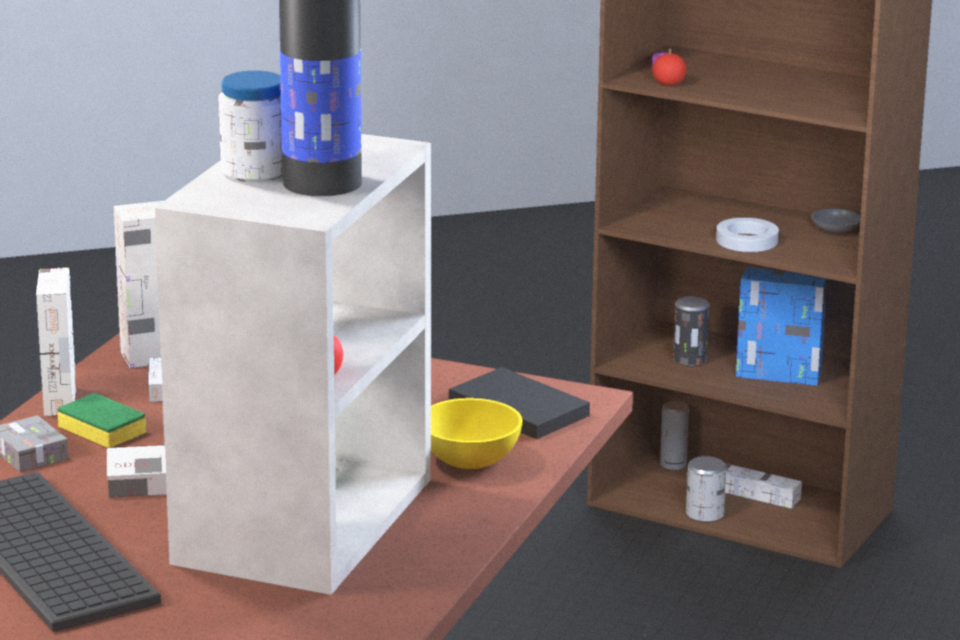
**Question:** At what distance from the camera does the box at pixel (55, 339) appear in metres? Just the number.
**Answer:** 3.32

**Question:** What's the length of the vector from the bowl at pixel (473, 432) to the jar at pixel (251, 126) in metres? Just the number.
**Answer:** 0.60

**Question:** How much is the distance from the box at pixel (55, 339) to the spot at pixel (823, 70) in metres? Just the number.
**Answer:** 2.01

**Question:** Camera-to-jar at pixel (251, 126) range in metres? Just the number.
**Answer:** 2.87

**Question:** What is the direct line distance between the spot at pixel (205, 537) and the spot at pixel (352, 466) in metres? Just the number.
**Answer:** 0.29

